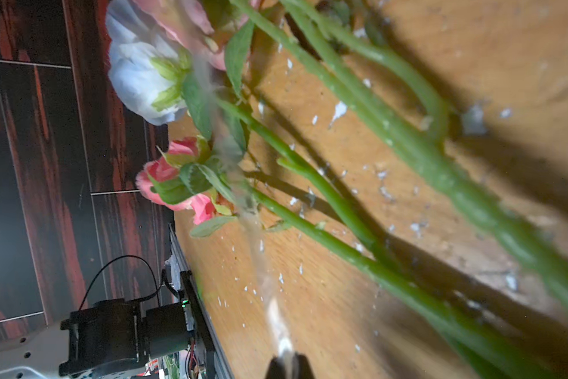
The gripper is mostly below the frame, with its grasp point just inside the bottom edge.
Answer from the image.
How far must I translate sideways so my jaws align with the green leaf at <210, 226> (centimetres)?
left by 5.1 cm
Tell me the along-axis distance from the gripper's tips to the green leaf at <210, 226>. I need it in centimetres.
11.2 cm
